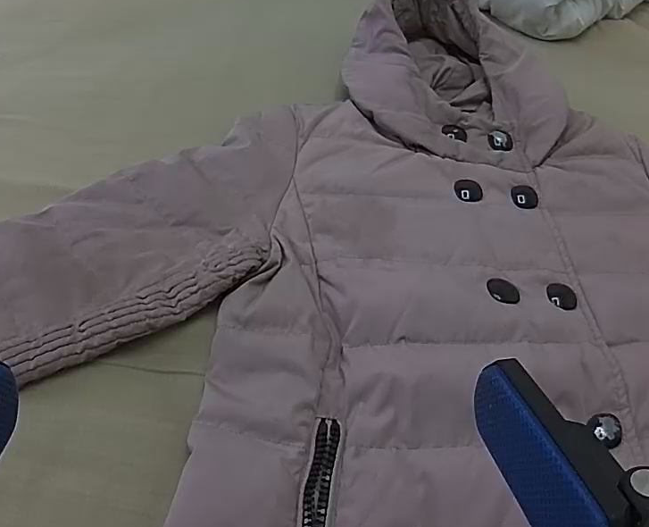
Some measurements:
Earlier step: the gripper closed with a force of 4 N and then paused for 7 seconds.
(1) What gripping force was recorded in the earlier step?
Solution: The recorded gripping force was 4 N.
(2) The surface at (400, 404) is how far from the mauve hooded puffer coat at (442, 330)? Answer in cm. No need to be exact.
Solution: 6
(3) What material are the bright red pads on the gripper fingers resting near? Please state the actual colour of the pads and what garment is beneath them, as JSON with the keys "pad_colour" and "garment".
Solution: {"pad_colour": "blue, not red", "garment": "padded coat"}
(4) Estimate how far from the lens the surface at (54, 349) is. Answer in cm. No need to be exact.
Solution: 34
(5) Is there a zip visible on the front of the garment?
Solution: Yes, there is.
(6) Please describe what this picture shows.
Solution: A mauve padded coat with dark buttons lies spread on a pale greenish-tan cloth surface, with blue-and-black gripper parts visible at the lower edges.
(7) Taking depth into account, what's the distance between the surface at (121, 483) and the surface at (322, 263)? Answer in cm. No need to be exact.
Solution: 21
